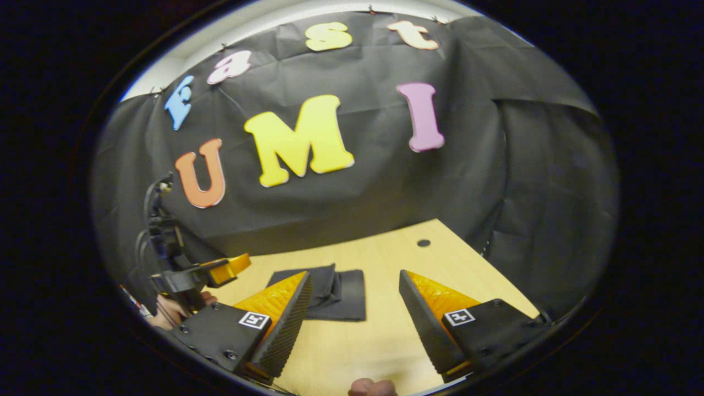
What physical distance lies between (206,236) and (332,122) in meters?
0.840

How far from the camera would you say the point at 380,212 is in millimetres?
741

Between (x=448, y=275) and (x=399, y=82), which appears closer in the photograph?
(x=448, y=275)

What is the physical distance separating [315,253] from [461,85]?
110.5 cm

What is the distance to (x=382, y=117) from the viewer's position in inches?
23.09

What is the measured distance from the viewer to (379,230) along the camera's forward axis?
2.569 ft

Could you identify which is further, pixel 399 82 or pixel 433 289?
pixel 399 82

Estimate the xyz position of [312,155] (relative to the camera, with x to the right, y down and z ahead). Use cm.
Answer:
(-14.1, -17.5, 61.5)

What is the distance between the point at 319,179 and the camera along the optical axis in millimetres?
645

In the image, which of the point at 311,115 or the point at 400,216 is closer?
the point at 311,115

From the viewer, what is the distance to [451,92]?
561mm

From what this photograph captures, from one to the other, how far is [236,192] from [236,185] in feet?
0.105

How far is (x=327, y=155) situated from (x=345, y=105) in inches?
8.83

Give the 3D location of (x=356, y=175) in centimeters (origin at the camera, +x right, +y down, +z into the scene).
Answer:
(1.5, -9.5, 65.1)

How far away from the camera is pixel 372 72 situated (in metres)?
0.538

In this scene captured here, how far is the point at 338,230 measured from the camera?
75.1 cm

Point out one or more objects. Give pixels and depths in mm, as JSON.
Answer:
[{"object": "table", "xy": [386, 259], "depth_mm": 605}]

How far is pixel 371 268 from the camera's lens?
1.893 feet
